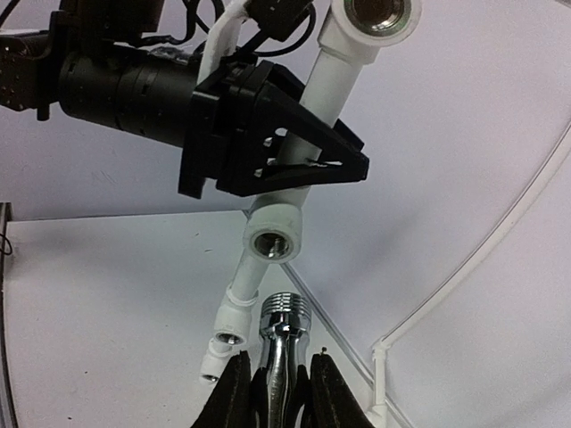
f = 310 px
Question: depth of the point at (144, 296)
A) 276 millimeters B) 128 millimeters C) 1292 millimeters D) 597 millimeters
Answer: D

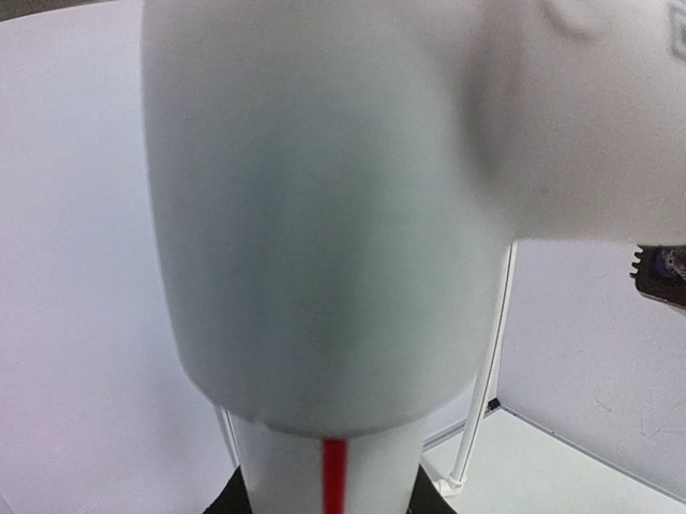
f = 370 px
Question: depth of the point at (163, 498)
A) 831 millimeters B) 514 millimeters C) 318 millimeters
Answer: B

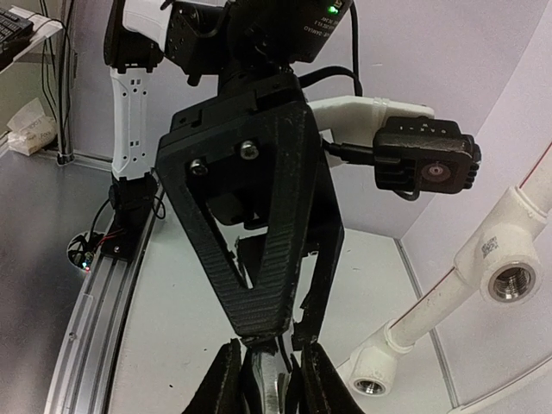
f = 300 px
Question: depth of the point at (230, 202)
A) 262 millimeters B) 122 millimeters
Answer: B

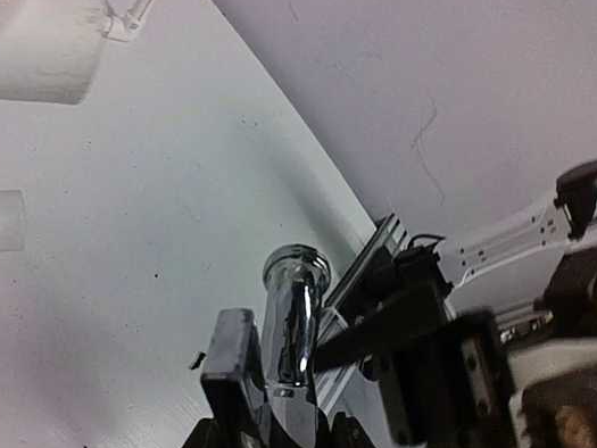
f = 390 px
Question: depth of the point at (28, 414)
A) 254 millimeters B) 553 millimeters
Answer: A

